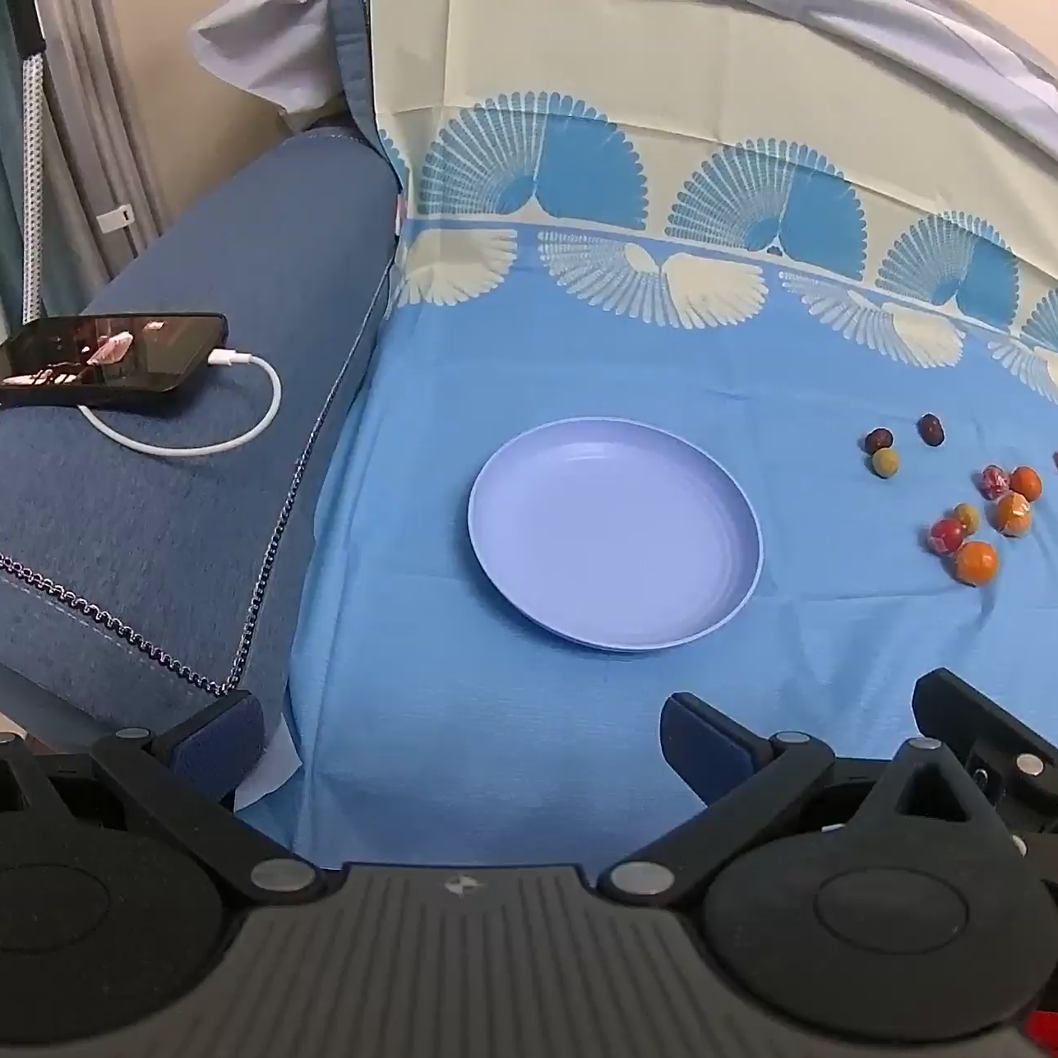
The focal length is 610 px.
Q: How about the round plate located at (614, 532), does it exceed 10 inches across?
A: nope
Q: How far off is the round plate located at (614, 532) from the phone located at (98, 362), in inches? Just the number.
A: 13.4
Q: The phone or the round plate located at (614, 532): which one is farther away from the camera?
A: round plate
